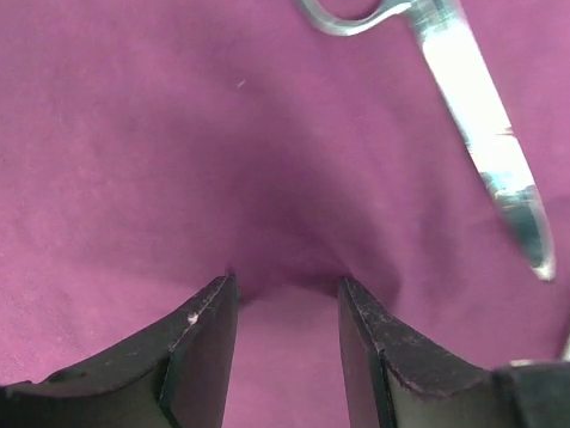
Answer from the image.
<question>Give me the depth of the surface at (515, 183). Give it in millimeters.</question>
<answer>That's 134 mm.</answer>
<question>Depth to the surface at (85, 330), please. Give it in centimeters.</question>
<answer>Somewhere near 15.6 cm.</answer>
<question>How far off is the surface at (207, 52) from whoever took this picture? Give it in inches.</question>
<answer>Somewhere near 4.6 in.</answer>
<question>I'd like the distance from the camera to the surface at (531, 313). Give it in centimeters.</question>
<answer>Its depth is about 15.6 cm.</answer>
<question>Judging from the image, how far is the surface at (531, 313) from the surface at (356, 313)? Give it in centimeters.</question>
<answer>8.6 cm or so.</answer>
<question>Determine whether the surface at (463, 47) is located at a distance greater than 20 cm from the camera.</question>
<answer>no</answer>
